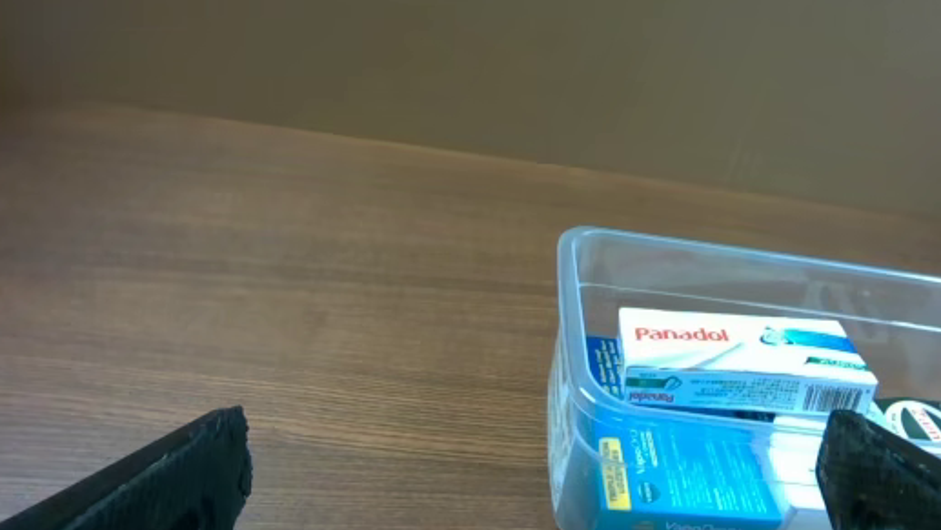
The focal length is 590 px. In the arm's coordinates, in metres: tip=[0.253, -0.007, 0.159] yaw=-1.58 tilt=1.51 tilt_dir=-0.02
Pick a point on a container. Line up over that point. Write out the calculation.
Container: at (927, 323)
Where the gripper would land: below the picture
Gap right in the picture: about 0.248 m
Gap up in the picture: about 0.206 m
Picture right, in the arm's axes = (cos(yaw), sin(yaw)) = (cos(-1.58), sin(-1.58)) = (-0.009, -1.000)
Picture up, in the arm's axes = (-sin(yaw), cos(yaw)) = (1.000, -0.009)
Move = gap right * picture right + gap up * picture up = 0.248 * (-0.009, -1.000) + 0.206 * (1.000, -0.009) = (0.204, -0.250) m
Target = tip + move = (0.253, -0.007) + (0.204, -0.250) = (0.457, -0.257) m
Distance to move = sqrt(0.204^2 + (-0.250)^2) = 0.323 m
Lined up before the move (within 0.02 m)? 0.323 >= 0.02, so no
